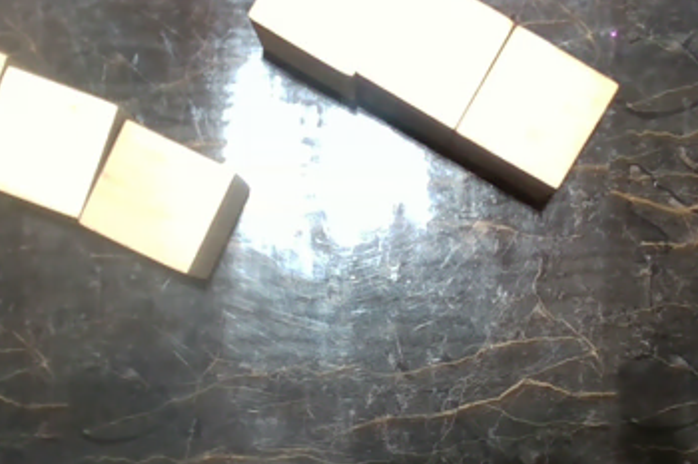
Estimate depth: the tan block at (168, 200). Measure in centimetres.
37.7 centimetres.
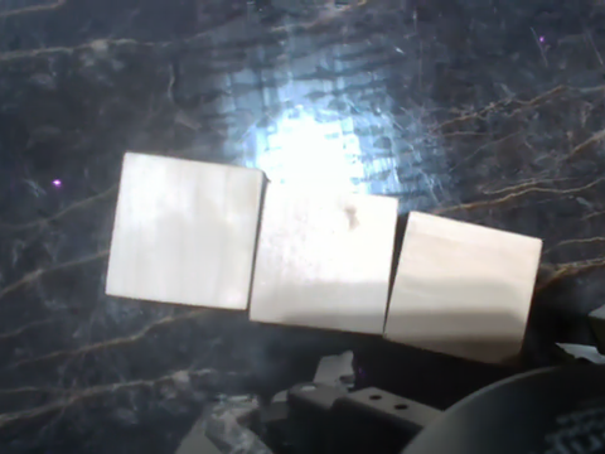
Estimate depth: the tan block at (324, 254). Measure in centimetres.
20.4 centimetres.
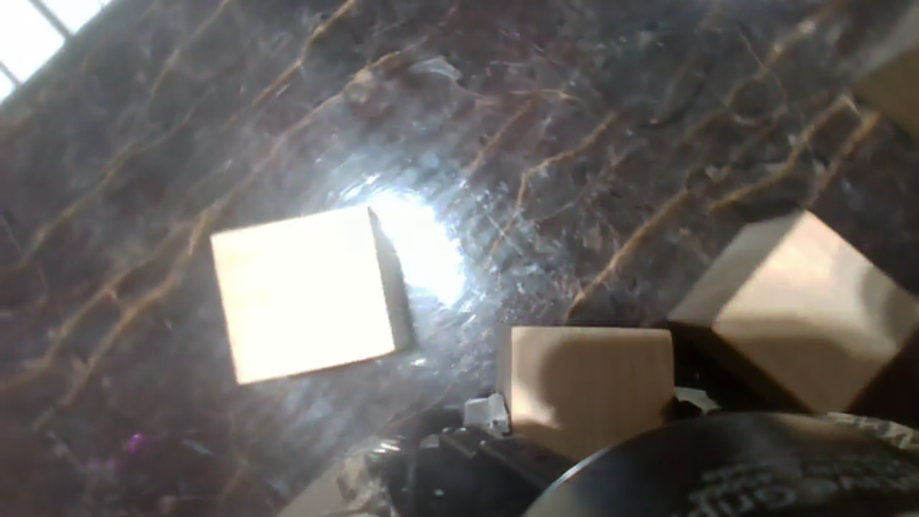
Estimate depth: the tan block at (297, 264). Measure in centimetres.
20.5 centimetres.
